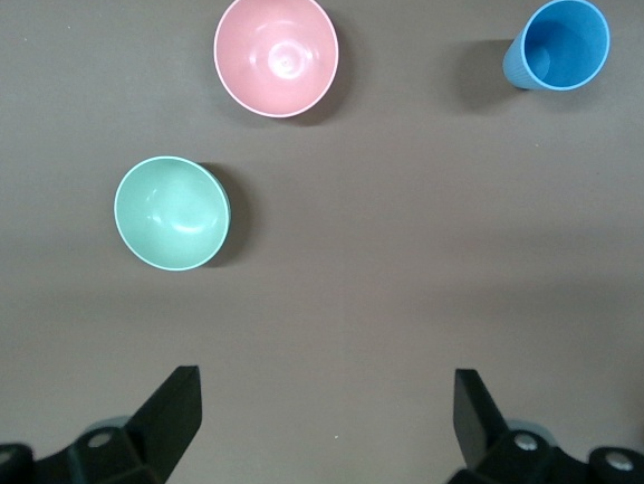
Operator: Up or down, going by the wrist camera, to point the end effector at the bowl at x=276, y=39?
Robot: Up.
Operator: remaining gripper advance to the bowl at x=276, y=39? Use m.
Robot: 0.365 meters.
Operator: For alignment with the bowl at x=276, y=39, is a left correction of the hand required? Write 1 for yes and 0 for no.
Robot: 1
